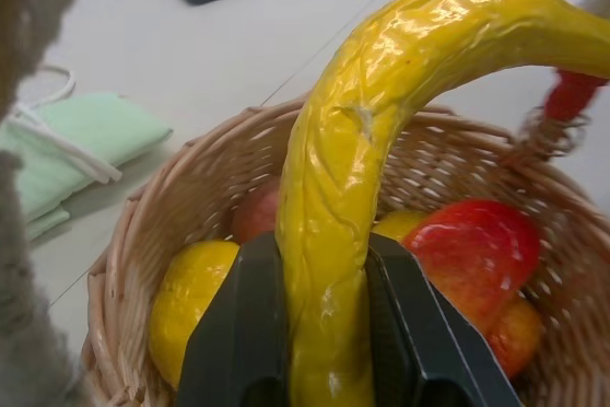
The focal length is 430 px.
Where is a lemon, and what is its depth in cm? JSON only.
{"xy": [195, 276], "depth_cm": 19.5}
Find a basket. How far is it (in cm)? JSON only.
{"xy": [447, 159], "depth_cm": 21.5}
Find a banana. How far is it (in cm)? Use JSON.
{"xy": [479, 20], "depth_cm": 9.0}
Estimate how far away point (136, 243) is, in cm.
18.2
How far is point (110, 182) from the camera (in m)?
0.33
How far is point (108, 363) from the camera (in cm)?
13.5
